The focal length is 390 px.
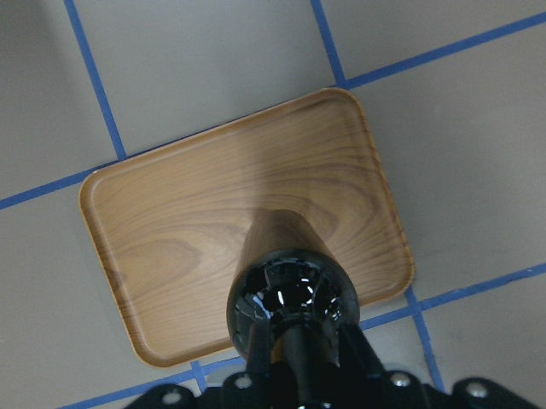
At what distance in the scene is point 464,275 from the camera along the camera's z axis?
0.412 meters

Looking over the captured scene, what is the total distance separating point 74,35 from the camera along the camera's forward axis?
1.360 feet

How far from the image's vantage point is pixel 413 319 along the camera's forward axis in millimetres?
418

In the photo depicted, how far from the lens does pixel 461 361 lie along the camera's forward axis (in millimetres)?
419

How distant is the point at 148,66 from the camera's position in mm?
412

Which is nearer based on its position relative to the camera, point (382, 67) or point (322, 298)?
point (322, 298)

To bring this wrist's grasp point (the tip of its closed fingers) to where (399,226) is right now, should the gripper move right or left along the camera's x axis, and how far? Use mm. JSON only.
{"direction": "right", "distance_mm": 113}

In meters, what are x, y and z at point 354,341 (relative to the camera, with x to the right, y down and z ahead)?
(0.028, 0.050, 0.143)

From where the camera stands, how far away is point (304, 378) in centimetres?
13.7

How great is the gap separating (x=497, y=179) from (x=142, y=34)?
0.396m

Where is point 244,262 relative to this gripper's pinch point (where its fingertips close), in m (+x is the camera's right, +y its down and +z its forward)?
(-0.030, -0.024, 0.067)

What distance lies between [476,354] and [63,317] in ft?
1.477

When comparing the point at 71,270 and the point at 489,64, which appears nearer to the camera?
the point at 489,64

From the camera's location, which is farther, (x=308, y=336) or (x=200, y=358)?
(x=200, y=358)

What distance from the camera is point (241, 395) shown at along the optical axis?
108 millimetres

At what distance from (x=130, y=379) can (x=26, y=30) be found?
39.5 centimetres

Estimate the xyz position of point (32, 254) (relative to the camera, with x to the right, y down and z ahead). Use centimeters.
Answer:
(-26.9, 5.6, 43.4)

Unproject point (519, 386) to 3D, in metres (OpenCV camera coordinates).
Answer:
(0.258, 0.195, 0.418)

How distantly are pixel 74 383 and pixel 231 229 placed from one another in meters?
0.252

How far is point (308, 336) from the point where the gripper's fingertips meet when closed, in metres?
0.008

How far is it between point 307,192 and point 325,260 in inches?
7.95

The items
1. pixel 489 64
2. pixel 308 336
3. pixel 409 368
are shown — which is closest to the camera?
pixel 308 336

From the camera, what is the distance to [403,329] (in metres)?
0.419

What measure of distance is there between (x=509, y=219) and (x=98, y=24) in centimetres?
47.3

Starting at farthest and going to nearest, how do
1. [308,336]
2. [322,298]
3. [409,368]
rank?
[409,368]
[322,298]
[308,336]

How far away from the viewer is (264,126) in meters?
0.408

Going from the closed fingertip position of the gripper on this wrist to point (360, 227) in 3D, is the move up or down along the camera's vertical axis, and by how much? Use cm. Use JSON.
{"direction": "up", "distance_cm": 3.3}
